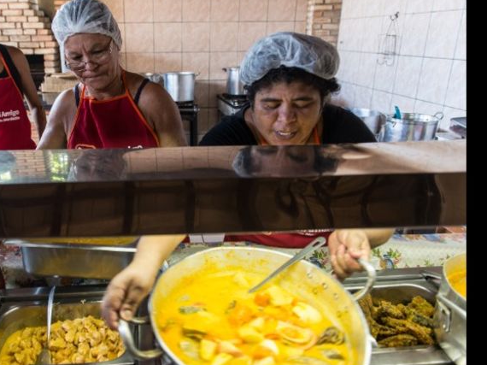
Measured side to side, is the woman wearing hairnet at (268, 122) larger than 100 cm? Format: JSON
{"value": false}
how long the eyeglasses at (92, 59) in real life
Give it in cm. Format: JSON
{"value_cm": 14}
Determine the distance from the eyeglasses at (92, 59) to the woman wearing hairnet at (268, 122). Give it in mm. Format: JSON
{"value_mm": 566}
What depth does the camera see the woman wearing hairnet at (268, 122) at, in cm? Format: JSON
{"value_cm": 115}
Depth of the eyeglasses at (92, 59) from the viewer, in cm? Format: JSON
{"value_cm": 138}
